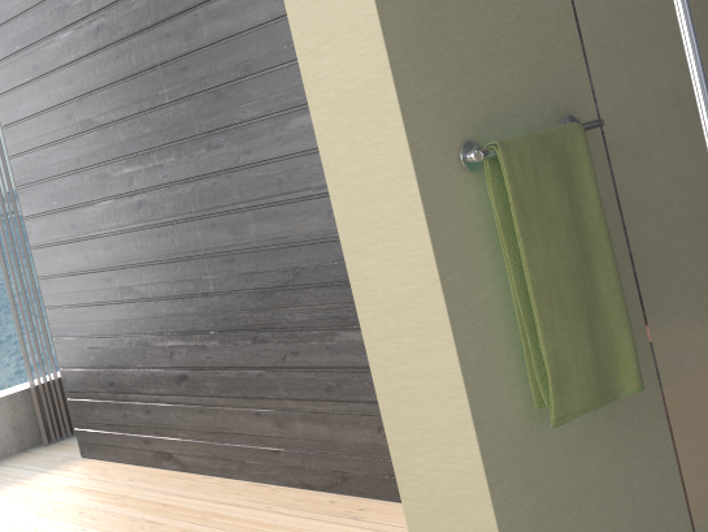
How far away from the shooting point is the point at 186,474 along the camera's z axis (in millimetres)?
4127

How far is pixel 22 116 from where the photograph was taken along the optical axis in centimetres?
446

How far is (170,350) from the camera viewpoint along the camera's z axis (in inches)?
158

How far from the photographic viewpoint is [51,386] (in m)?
5.19

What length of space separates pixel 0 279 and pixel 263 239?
3096 centimetres

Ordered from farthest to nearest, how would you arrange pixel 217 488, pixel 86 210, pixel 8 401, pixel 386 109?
1. pixel 8 401
2. pixel 86 210
3. pixel 217 488
4. pixel 386 109

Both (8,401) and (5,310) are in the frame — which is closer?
(8,401)

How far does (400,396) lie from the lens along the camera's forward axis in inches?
70.3

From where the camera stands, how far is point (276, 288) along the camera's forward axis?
11.4 ft

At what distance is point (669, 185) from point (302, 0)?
0.65 meters

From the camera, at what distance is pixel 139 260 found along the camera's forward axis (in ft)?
13.3

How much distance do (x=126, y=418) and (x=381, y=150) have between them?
2.95 m

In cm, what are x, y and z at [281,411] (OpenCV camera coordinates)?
(-23, 45, 361)

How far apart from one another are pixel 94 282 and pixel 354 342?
1.46 metres

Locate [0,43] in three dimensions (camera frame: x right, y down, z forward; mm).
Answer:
(-1398, -876, 4454)

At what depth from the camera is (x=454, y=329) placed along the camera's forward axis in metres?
1.67

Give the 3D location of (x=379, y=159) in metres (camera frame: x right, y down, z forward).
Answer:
(0.04, -0.16, 1.69)

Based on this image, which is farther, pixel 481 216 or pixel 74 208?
pixel 74 208

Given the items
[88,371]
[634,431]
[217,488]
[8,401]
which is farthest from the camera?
[8,401]

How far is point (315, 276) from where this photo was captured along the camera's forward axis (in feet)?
10.9

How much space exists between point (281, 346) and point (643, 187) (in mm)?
2228

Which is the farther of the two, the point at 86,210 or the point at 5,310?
the point at 5,310

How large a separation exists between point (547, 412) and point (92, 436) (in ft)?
10.5
